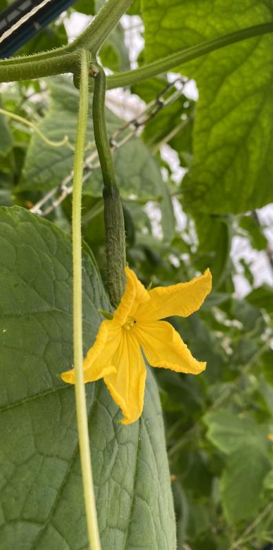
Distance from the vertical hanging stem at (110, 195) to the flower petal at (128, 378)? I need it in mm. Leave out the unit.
82
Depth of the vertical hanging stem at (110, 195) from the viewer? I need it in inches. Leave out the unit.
15.5
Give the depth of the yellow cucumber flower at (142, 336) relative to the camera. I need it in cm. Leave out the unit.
38.3
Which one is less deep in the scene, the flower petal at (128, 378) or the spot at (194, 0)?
flower petal at (128, 378)
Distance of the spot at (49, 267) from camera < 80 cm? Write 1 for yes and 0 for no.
1
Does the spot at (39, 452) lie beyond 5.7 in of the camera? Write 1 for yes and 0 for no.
1
